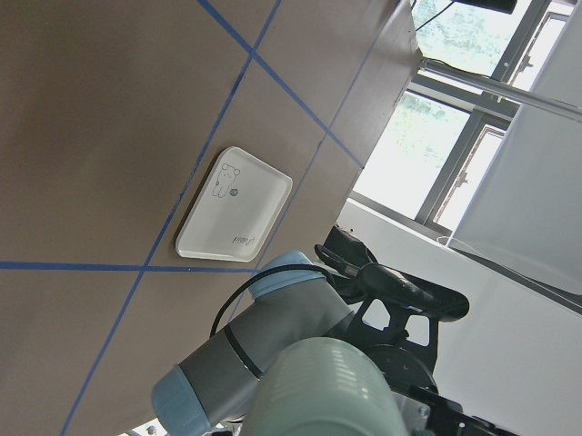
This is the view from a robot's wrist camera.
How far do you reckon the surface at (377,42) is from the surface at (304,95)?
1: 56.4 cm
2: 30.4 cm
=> 2
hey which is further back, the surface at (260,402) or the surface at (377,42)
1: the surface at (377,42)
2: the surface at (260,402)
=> 1
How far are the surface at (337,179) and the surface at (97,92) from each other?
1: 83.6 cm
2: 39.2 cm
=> 1
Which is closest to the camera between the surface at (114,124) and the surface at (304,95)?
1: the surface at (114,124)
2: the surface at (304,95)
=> 1
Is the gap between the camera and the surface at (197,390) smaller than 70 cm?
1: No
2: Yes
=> 2
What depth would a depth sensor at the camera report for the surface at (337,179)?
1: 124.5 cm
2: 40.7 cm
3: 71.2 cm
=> 1
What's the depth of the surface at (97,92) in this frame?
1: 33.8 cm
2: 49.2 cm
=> 2
